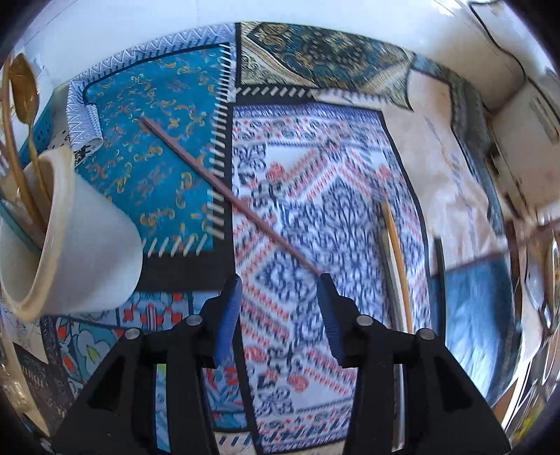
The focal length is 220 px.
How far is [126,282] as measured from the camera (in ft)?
0.38

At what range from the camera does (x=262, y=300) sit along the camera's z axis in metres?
0.14

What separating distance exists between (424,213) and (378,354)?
0.547ft

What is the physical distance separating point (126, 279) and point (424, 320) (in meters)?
0.24

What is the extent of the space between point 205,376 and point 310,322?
0.281 ft

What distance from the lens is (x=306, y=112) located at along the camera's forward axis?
0.631ft

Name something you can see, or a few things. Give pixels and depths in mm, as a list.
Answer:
- patterned mat (350,175): 178 mm

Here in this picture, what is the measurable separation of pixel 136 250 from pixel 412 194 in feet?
0.79

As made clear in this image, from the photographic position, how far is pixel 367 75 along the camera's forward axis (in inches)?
8.81

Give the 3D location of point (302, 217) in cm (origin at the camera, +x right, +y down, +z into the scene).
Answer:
(1.6, -0.6, 16.1)

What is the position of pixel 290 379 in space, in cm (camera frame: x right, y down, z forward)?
(0.7, 11.0, 12.4)

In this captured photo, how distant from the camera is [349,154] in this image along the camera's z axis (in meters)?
0.18

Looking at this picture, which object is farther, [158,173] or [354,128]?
[354,128]

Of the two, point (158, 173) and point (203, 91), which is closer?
point (158, 173)

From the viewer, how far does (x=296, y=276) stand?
5.80 inches

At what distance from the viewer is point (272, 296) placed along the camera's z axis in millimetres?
141

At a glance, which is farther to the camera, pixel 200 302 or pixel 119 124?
pixel 119 124

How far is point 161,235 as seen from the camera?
0.468ft
